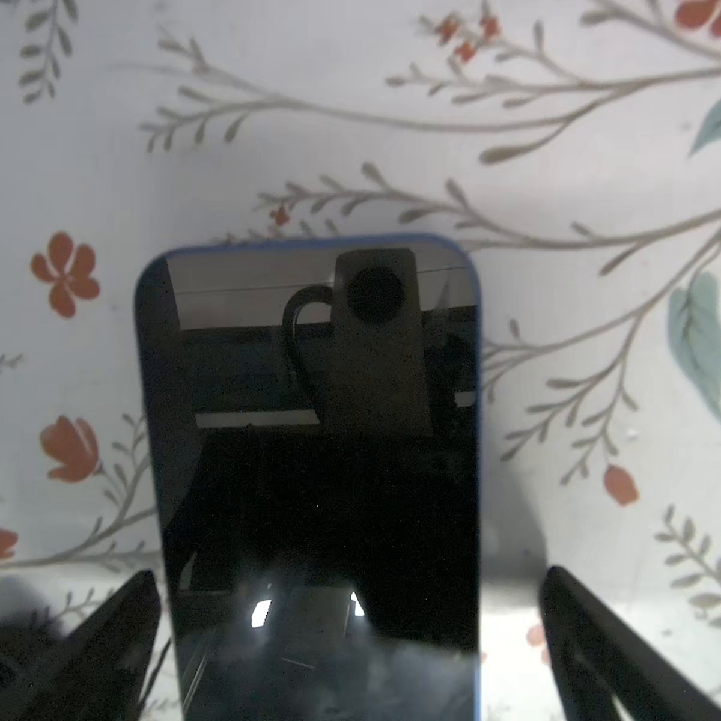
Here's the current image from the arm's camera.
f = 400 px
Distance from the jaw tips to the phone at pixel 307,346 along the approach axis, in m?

0.020

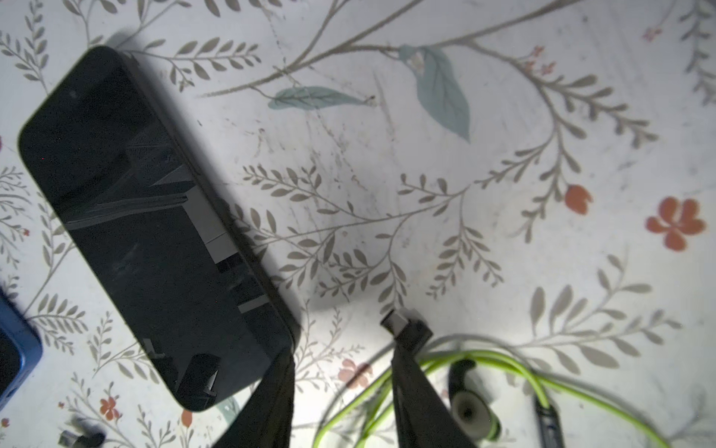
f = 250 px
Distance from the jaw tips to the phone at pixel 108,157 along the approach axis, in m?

0.047

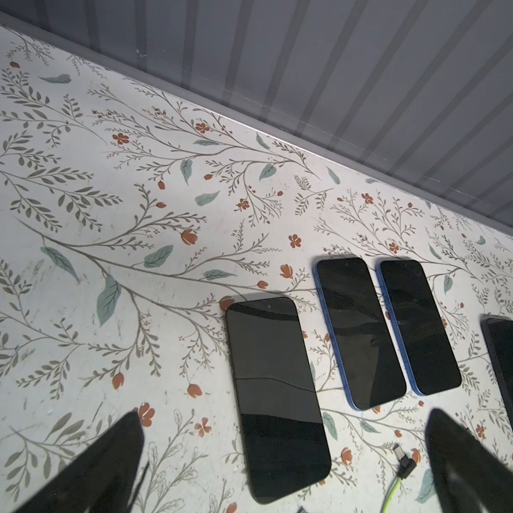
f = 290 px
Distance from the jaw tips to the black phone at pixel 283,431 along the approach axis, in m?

0.092

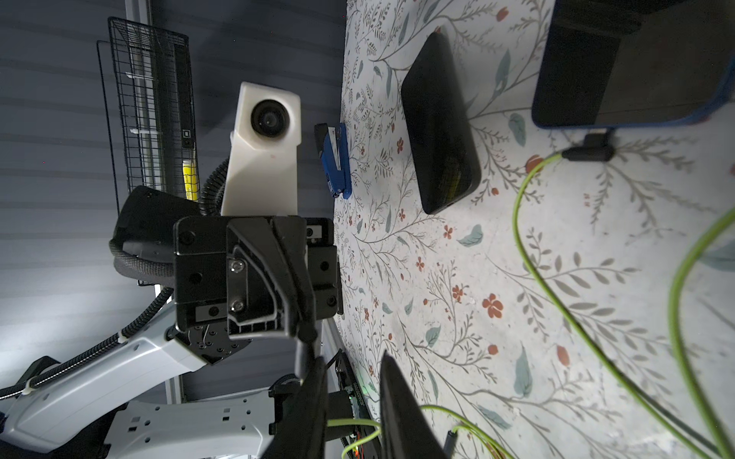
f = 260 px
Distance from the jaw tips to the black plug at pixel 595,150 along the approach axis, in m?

0.063

